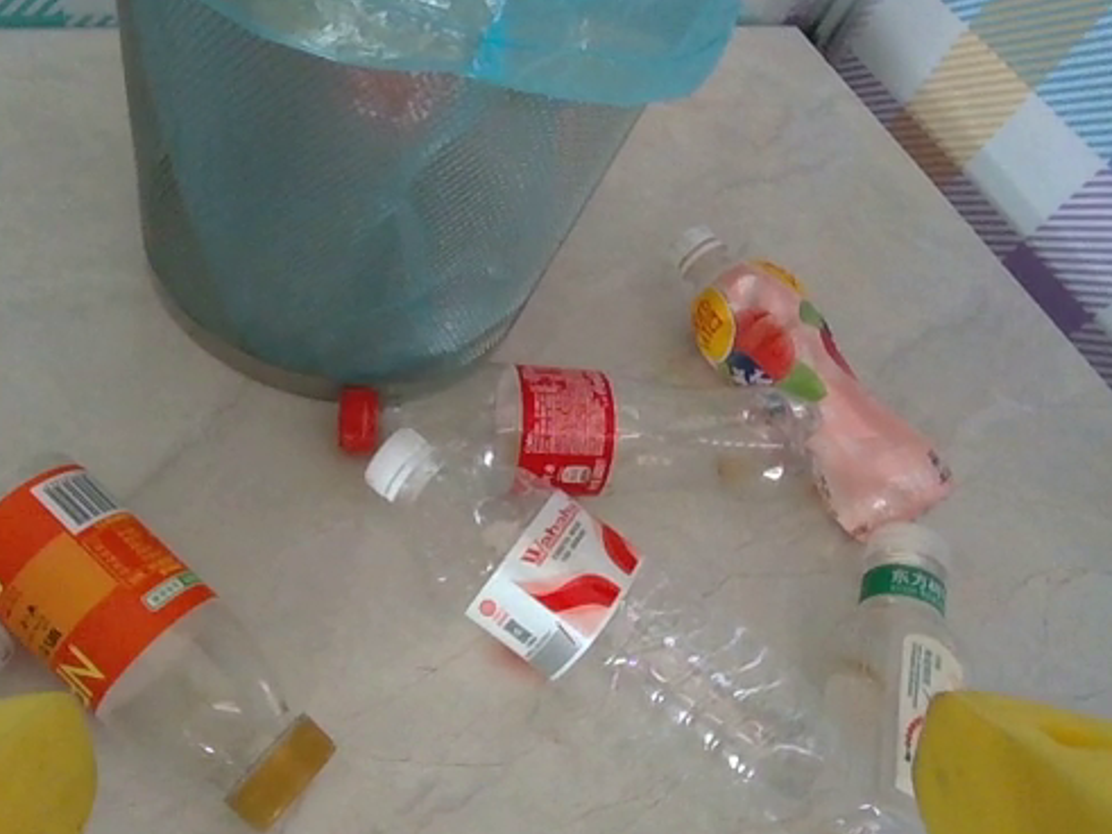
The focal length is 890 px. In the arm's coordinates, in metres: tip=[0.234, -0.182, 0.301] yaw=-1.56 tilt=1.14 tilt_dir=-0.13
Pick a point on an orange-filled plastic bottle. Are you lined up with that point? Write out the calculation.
Orange-filled plastic bottle: at (69, 569)
Going straight down, the gripper lands: below the image
Offset right in the image ≈ -0.088 m
Offset up in the image ≈ 0.116 m
Image right, in the arm's axes = (cos(yaw), sin(yaw)) = (cos(-1.56), sin(-1.56)) = (0.011, -1.000)
Image up, in the arm's axes = (-sin(yaw), cos(yaw)) = (1.000, 0.011)
Move = offset right × image right + offset up × image up = -0.088 × (0.011, -1.000) + 0.116 × (1.000, 0.011) = (0.115, 0.089) m
Goal = tip + move = (0.234, -0.182) + (0.115, 0.089) = (0.349, -0.093) m
Length of the move = √(0.115² + 0.089²) = 0.145 m
Lined up (within 0.02 m)? 0.145 ≥ 0.02, so no
